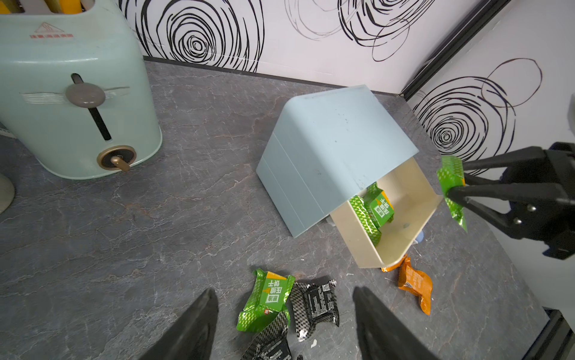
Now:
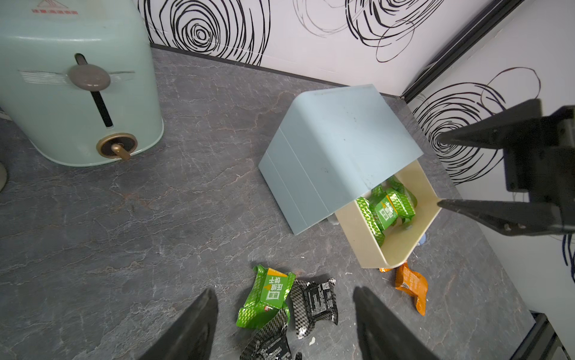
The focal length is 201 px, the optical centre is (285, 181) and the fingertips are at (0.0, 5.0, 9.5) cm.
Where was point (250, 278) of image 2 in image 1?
[249, 281]
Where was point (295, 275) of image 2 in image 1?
[295, 277]
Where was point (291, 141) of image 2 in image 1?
[285, 145]
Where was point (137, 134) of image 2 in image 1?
[135, 145]
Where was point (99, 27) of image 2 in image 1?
[93, 47]
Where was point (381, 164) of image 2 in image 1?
[373, 164]
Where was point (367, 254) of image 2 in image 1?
[362, 253]
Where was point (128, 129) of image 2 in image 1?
[127, 141]
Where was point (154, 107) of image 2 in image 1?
[150, 119]
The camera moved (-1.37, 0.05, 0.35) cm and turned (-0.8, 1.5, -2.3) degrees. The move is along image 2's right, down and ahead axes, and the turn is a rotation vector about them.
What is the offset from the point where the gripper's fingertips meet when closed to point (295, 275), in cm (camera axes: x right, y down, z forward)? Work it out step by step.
In image 1: (295, 277)
Lens distortion: small
With the camera's turn undone = (295, 277) rotated by (0.8, -1.5, 2.3) degrees = (286, 274)
Shift in x = 286 - 295 = -9 px, too small to triangulate
Depth: about 29.5 cm
Right of the camera: about 1.5 cm
Down from the camera: about 12.8 cm
Offset = (right, down, depth) - fingertips = (1.5, 12.8, 29.5) - (0.0, 5.0, 9.5) = (1.5, 7.8, 20.0) cm
If I closed now, would that point be between the fingertips? no
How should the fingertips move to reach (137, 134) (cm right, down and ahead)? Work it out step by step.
In image 1: (135, 145)
Lens distortion: small
With the camera's turn undone = (135, 145) rotated by (0.8, -1.5, 2.3) degrees = (128, 135)
Shift in x = 128 - 137 = -9 px, too small to triangulate
Depth: about 24.9 cm
Right of the camera: about -18.3 cm
Down from the camera: about -5.5 cm
Offset = (right, down, depth) - fingertips = (-18.3, -5.5, 24.9) - (0.0, 5.0, 9.5) = (-18.3, -10.5, 15.4) cm
If I closed now, would that point be between the fingertips? no
